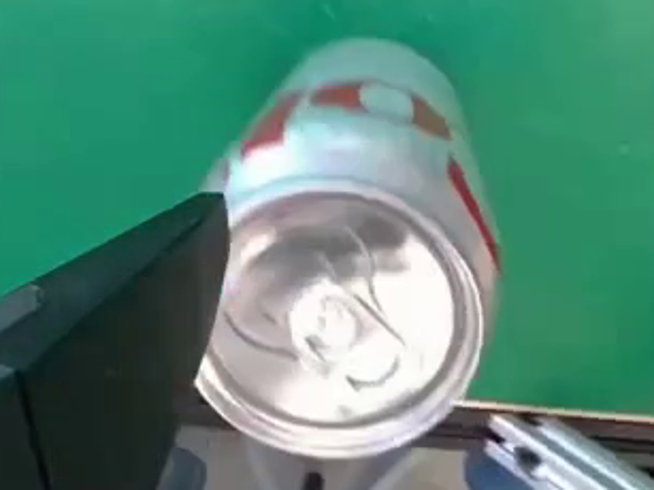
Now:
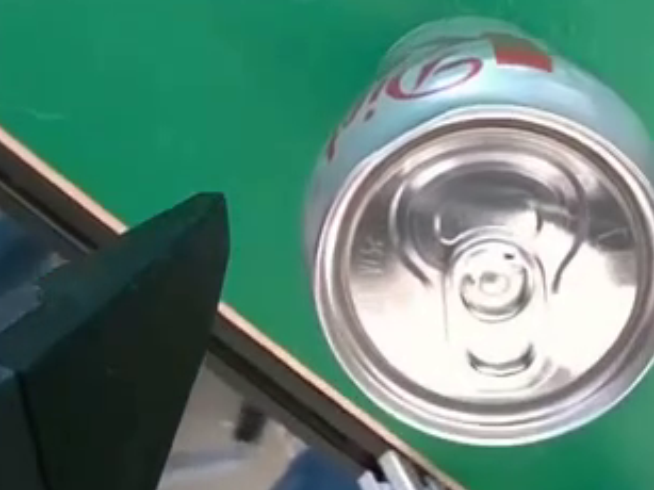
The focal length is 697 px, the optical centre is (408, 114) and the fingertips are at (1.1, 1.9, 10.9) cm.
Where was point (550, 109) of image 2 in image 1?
[323, 175]
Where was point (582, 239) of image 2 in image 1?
[373, 270]
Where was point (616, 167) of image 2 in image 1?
[390, 202]
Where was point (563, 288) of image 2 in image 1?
[386, 308]
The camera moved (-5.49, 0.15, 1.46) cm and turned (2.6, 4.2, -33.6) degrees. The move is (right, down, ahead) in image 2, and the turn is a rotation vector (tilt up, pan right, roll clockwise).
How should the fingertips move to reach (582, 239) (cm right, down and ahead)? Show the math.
Match in image 1: (373, 270)
Lens distortion: small
Corrected for the turn = (373, 270) rotated by (-2.6, -4.2, 33.6) degrees = (232, 242)
Disparity in x = 232 - 582 = -350 px
Pixels from centre = 232 - 408 = -176 px
Depth = (focal length × move right - pixels from centre × move ahead) / disparity = (697 × (-5.49) - (-176) × 1.46) / (-350) = (-3826.53 - (-256.96)) / (-350) = -3569.57 / (-350) = 10.2 cm
Right of the camera = (x - centre x) × depth / focal length = (582 - 408) × 10.2 / 697 = 2.5 cm
Down from the camera = (y - centre y) × depth / focal length = (239 - 114) × 10.2 / 697 = 1.8 cm
Offset = (right, down, depth) - fingertips = (2.5, 1.8, 10.2) - (1.1, 1.9, 10.9) = (1.4, -0.1, -0.7) cm
Would the fingertips close on that exact spot? yes
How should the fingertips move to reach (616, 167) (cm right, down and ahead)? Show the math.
Match in image 1: (390, 202)
Lens distortion: small
Corrected for the turn = (390, 202) rotated by (-2.6, -4.2, 33.6) degrees = (286, 194)
Disparity in x = 286 - 616 = -330 px
Pixels from centre = 286 - 408 = -122 px
Depth = (focal length × move right - pixels from centre × move ahead) / disparity = (697 × (-5.49) - (-122) × 1.46) / (-330) = (-3826.53 - (-178.12)) / (-330) = -3648.41 / (-330) = 11.1 cm
Right of the camera = (x - centre x) × depth / focal length = (616 - 408) × 11.1 / 697 = 3.3 cm
Down from the camera = (y - centre y) × depth / focal length = (167 - 114) × 11.1 / 697 = 0.8 cm
Offset = (right, down, depth) - fingertips = (3.3, 0.8, 11.1) - (1.1, 1.9, 10.9) = (2.2, -1.1, 0.2) cm
Would the fingertips close on that exact spot? maybe
